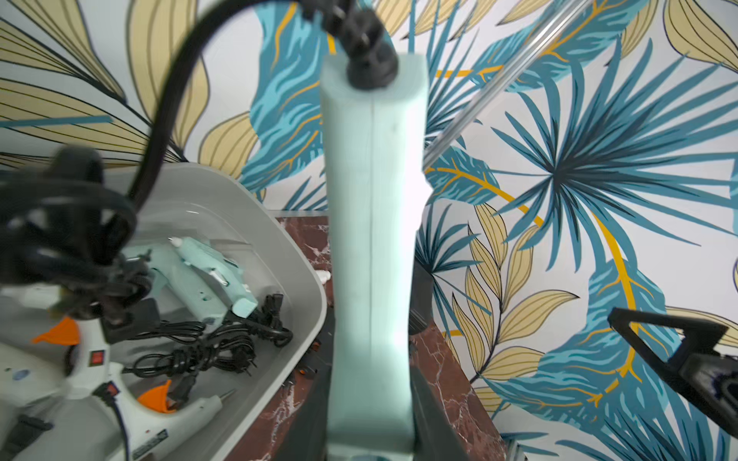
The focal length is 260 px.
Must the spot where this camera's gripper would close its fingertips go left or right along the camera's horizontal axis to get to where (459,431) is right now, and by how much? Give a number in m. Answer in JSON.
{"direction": "right", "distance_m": 0.207}

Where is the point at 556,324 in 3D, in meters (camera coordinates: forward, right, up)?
(0.620, 0.453, -0.215)

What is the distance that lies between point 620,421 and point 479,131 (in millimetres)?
703

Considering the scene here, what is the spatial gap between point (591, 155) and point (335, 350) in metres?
0.724

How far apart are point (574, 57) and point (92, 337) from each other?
0.929 m

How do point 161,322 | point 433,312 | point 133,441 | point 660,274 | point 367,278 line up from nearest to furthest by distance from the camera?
point 367,278 → point 133,441 → point 161,322 → point 660,274 → point 433,312

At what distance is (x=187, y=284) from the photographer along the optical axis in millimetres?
345

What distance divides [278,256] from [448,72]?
50.8 cm

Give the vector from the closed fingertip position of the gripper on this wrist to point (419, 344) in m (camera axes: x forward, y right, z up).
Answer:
(0.569, 0.130, -0.227)

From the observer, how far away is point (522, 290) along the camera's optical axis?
66.1 cm

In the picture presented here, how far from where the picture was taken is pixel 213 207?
461 millimetres

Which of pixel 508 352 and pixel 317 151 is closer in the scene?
pixel 317 151

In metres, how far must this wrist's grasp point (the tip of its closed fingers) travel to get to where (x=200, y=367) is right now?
0.327

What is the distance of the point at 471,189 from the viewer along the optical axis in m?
0.731

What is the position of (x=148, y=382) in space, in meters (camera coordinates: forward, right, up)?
(0.301, -0.257, -0.168)

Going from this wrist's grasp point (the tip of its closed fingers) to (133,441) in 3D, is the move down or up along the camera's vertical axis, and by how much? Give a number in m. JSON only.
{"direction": "down", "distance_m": 0.147}

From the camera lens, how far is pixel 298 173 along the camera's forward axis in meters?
0.570

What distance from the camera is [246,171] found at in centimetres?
48.8

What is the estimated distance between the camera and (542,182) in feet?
2.047

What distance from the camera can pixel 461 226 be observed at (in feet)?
2.468

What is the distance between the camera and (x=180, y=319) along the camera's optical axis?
0.348m

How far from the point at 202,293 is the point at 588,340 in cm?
77.6

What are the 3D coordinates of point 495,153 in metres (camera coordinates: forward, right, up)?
(0.688, 0.338, 0.188)

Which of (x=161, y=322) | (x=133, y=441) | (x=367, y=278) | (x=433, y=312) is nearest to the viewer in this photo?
(x=367, y=278)

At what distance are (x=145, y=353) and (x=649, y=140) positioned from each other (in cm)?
90.2

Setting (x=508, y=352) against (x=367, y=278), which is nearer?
(x=367, y=278)

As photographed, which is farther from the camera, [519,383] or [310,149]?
[519,383]
